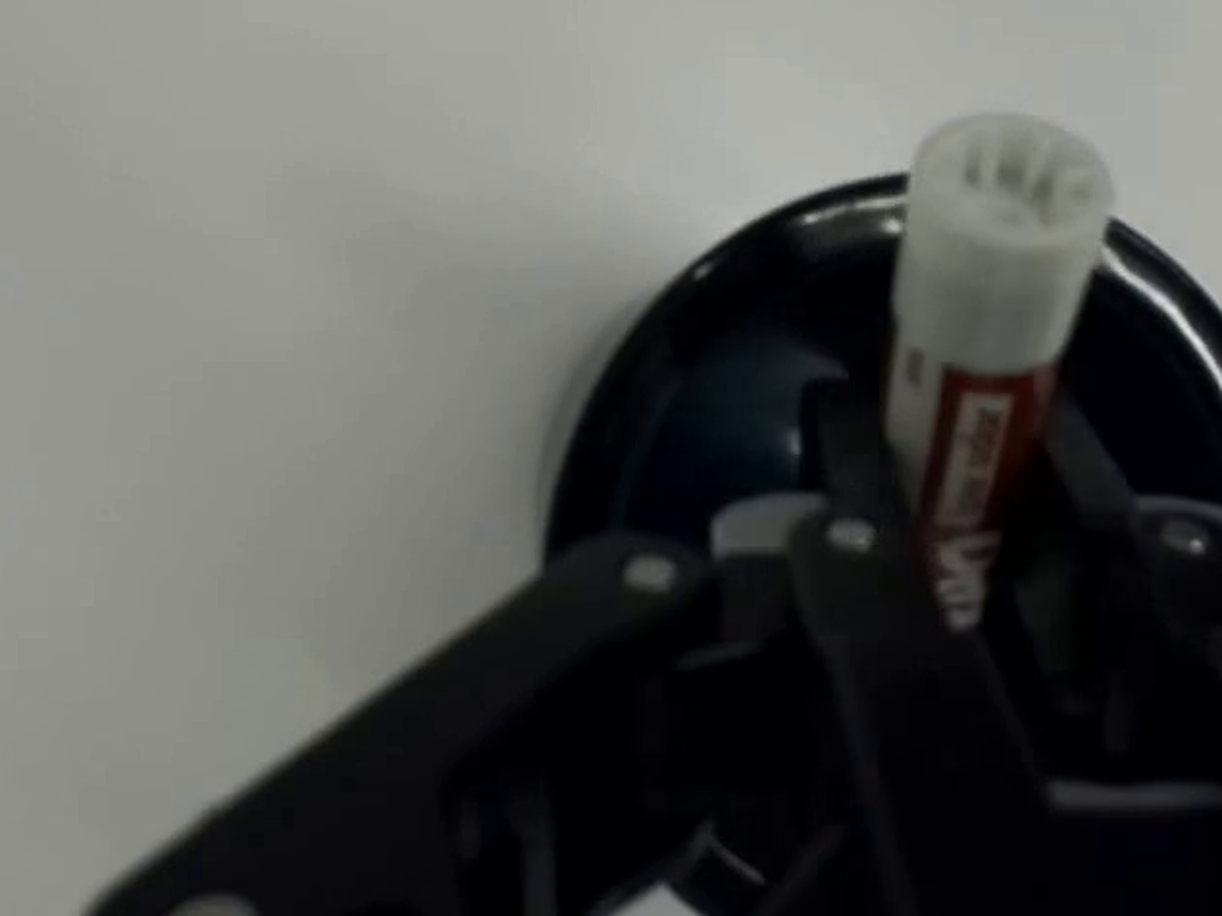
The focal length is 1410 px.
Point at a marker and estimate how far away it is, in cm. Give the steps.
Location: (999, 270)
Edge pixels: (891, 355), (1055, 380)
Span in the image = sqrt((1055 - 891)^2 + (380 - 355)^2) = 166 px
Physical span ≈ 1.6 cm
Depth = focal length * physical span / span in the image = 1410 * 1.6 / 166 = 13.6 cm
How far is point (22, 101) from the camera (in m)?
0.260
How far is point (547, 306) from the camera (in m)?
0.274
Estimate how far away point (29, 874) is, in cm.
25.9
